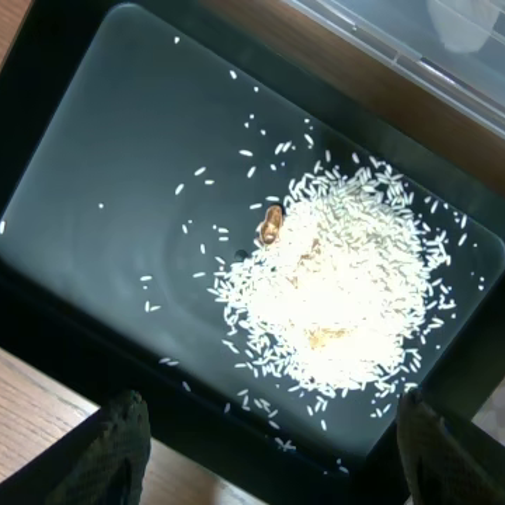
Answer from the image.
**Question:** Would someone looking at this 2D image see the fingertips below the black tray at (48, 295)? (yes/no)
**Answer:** yes

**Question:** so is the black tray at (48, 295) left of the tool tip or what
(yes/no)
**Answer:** yes

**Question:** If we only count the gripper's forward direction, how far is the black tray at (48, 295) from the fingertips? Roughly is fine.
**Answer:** 6 in

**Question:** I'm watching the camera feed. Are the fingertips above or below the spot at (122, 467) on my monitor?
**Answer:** above

